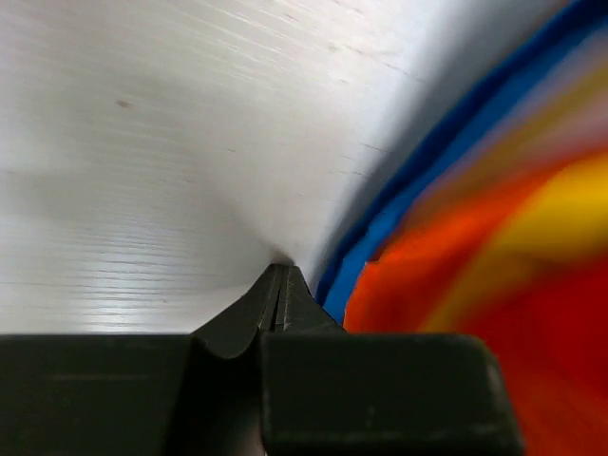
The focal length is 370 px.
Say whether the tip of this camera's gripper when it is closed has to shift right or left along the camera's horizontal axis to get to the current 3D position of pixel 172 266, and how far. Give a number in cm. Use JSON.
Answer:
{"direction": "left", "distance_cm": 3.8}

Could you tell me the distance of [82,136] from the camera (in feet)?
0.283

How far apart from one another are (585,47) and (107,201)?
0.427 feet

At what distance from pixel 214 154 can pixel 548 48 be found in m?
0.091

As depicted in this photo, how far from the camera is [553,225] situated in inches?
4.23

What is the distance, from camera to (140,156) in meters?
0.094

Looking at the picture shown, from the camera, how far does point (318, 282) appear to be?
0.524ft

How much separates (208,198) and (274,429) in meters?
0.088

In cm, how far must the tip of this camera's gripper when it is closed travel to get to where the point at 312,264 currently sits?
1.2

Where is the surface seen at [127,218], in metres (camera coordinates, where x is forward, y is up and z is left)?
(0.108, 0.004, 0.049)

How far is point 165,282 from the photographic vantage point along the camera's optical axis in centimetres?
13.6

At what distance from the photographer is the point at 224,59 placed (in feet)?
0.266

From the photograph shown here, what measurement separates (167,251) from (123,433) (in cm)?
9.9

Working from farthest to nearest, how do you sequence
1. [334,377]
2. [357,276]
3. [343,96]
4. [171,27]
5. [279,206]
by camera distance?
[357,276], [279,206], [343,96], [171,27], [334,377]

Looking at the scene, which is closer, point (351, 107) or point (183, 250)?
point (351, 107)

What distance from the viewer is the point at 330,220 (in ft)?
0.432

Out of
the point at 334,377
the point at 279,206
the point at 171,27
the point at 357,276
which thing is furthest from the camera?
the point at 357,276

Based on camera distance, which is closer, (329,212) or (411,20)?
(411,20)

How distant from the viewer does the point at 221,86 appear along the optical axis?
8.6cm

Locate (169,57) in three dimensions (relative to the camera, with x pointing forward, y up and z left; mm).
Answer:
(78, 37, 27)

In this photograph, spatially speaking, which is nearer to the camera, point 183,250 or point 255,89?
point 255,89

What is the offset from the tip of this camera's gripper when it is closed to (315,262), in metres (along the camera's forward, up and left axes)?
(0.000, 0.004, -0.013)

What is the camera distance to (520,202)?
0.367 ft

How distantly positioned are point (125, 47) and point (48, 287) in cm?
8.8

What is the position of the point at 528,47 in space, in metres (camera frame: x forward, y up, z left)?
(0.096, 0.048, -0.061)

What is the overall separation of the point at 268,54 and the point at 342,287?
9.7 centimetres
